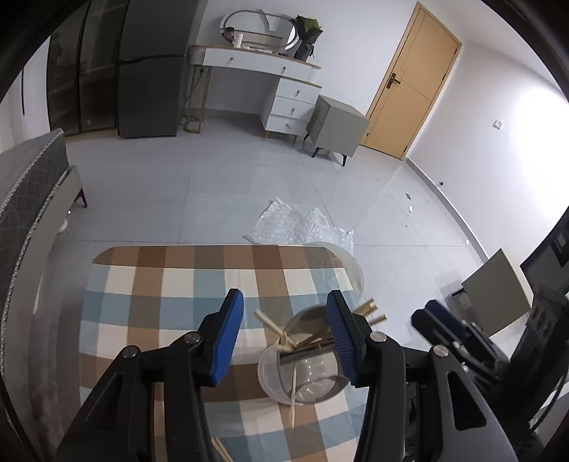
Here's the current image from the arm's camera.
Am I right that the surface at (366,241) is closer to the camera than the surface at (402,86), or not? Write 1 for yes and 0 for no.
1
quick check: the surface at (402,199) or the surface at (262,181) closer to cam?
surface at (262,181)
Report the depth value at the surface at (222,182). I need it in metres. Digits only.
1.2
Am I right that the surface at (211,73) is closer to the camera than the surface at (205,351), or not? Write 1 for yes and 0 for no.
0
